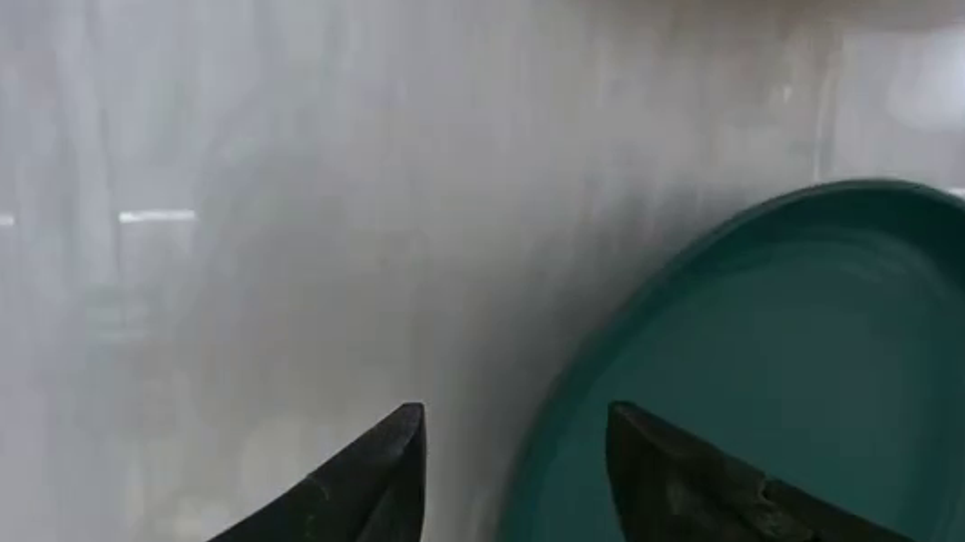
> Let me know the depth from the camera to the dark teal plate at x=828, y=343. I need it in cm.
19.2 centimetres
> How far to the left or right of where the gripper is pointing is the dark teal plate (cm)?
10.9 centimetres right
